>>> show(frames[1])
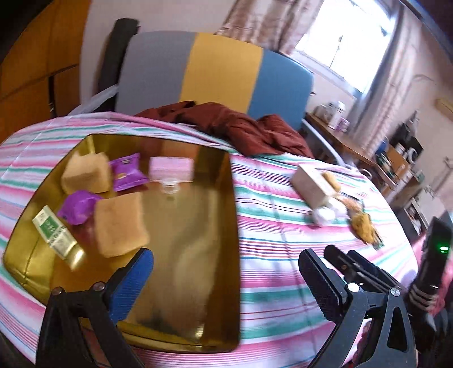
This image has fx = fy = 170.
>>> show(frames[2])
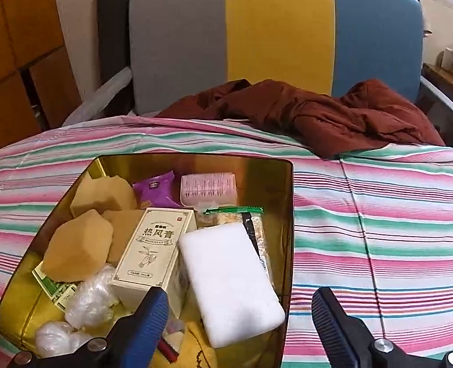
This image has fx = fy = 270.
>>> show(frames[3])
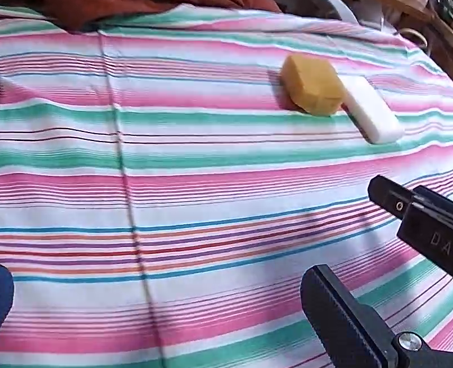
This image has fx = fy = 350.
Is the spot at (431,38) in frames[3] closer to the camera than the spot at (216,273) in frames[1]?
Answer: Nope
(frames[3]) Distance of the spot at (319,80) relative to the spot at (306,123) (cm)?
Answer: 4.7 cm
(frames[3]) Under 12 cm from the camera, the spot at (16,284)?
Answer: Nope
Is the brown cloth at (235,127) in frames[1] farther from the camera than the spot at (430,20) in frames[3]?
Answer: Nope
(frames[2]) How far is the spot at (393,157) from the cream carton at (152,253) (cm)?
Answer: 40.0 cm
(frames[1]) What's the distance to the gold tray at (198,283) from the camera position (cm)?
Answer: 18.0 cm
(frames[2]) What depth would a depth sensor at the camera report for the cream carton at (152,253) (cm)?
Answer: 22.4 cm
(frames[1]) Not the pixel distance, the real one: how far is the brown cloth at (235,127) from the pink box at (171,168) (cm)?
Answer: 21.4 cm
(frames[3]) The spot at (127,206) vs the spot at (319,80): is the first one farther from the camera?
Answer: Nope
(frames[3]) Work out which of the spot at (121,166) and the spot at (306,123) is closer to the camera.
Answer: The spot at (121,166)
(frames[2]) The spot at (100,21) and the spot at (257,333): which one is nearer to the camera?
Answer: The spot at (257,333)
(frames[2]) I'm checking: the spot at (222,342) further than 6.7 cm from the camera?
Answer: Yep
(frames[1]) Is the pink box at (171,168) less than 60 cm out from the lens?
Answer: Yep
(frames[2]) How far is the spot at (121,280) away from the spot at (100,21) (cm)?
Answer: 116.8 cm
